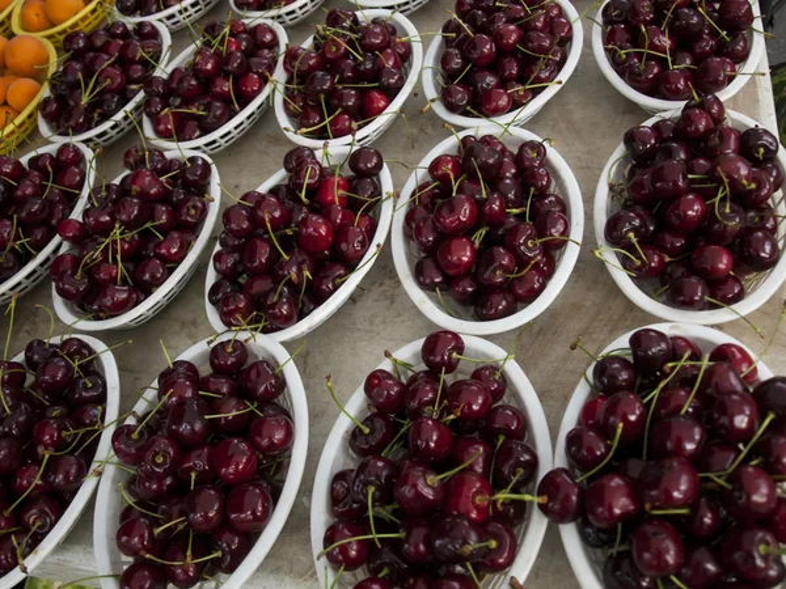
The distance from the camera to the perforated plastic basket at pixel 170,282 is 53.5 cm.
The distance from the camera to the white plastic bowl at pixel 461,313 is 50.5 cm.
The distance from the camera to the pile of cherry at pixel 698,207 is 45.4 cm.
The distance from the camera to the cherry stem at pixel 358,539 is 41.1 cm.
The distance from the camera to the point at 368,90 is 58.5 cm.
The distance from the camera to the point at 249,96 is 61.3 cm.
